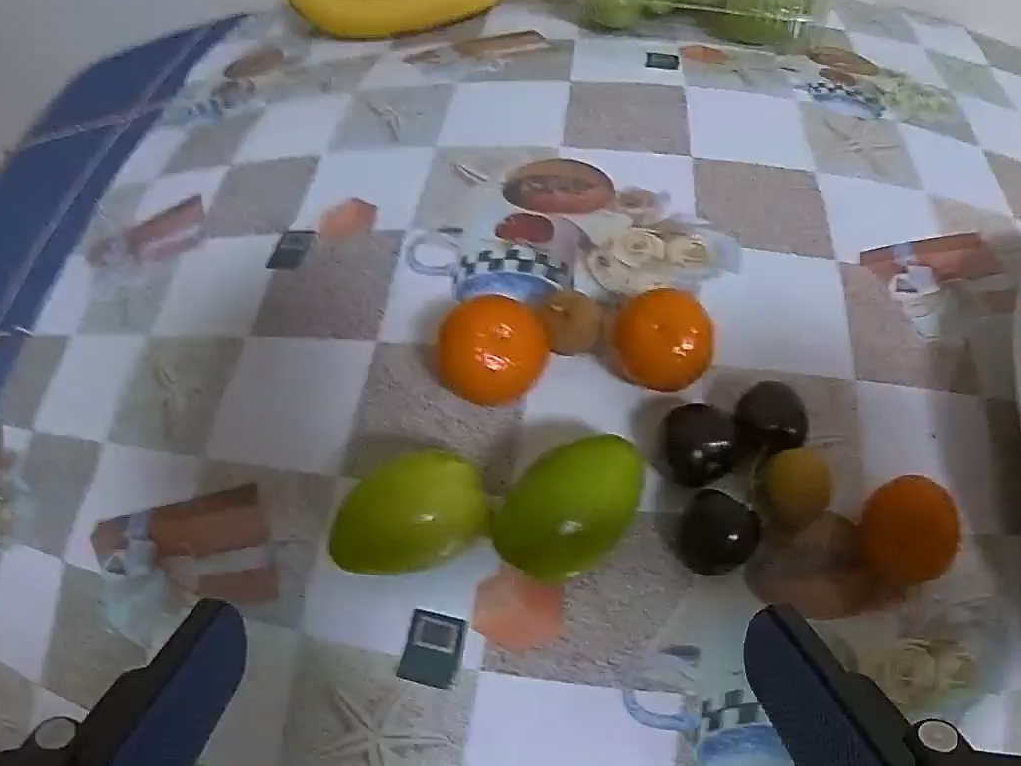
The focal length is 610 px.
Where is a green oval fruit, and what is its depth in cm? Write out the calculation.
Pixel: (570, 509)
Edges: (523, 569), (624, 438)
Size in pixels = √((624 - 523)² + (569 - 438)²) = 165 px
Real size ≈ 5.2 cm
Depth = focal length × real size / size in pixels = 610 × 5.2 / 165 = 19.2 cm
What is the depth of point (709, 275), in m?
0.240
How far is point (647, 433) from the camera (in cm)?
21.5
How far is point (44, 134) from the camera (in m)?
0.435
